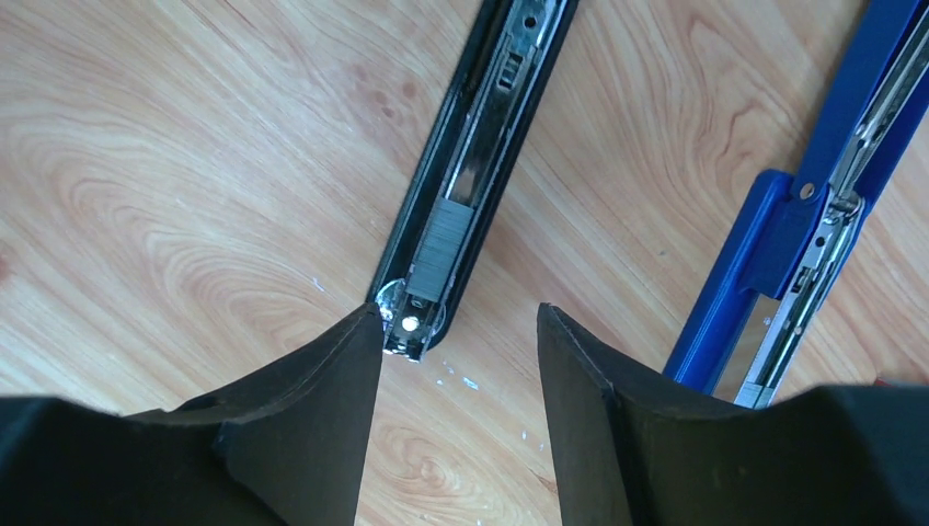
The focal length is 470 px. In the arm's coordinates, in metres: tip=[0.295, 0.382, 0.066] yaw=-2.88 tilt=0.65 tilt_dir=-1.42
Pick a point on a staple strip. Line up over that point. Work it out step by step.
Staple strip: pixel (435, 260)
Going straight down, the gripper lands at: (438, 288)
Error right in the image ~ -0.001 m
Error up in the image ~ 0.009 m
Image right, in the arm's axes = (cos(yaw), sin(yaw)) = (cos(-2.88), sin(-2.88)) = (-0.966, -0.259)
Image up, in the arm's axes = (-sin(yaw), cos(yaw)) = (0.259, -0.966)
Move = error right * image right + error up * image up = -0.001 * (-0.966, -0.259) + 0.009 * (0.259, -0.966) = (0.003, -0.008) m
Goal = tip + move = (0.295, 0.382) + (0.003, -0.008) = (0.298, 0.374) m
Distance to move = sqrt(0.003**2 + (-0.008)**2) = 0.009 m
Lined up already (within 0.02 m)? 0.009 < 0.02, so yes
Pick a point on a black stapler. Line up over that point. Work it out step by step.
Black stapler: pixel (474, 163)
Going straight down, the gripper lands at: (438, 288)
Error right in the image ~ 0.015 m
Error up in the image ~ 0.046 m
Image right, in the arm's axes = (cos(yaw), sin(yaw)) = (cos(-2.88), sin(-2.88)) = (-0.966, -0.259)
Image up, in the arm's axes = (-sin(yaw), cos(yaw)) = (0.259, -0.966)
Move = error right * image right + error up * image up = 0.015 * (-0.966, -0.259) + 0.046 * (0.259, -0.966) = (-0.003, -0.048) m
Goal = tip + move = (0.295, 0.382) + (-0.003, -0.048) = (0.292, 0.334) m
Distance to move = sqrt((-0.003)**2 + (-0.048)**2) = 0.048 m
Lined up already (within 0.02 m)? 0.048 >= 0.02, so no
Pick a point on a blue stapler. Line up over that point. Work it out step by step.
Blue stapler: pixel (811, 219)
Going straight down, the gripper lands at: (438, 288)
Error right in the image ~ 0.135 m
Error up in the image ~ 0.025 m
Image right, in the arm's axes = (cos(yaw), sin(yaw)) = (cos(-2.88), sin(-2.88)) = (-0.966, -0.259)
Image up, in the arm's axes = (-sin(yaw), cos(yaw)) = (0.259, -0.966)
Move = error right * image right + error up * image up = 0.135 * (-0.966, -0.259) + 0.025 * (0.259, -0.966) = (-0.124, -0.059) m
Goal = tip + move = (0.295, 0.382) + (-0.124, -0.059) = (0.171, 0.323) m
Distance to move = sqrt((-0.124)**2 + (-0.059)**2) = 0.137 m
Lined up already (within 0.02 m)? 0.137 >= 0.02, so no
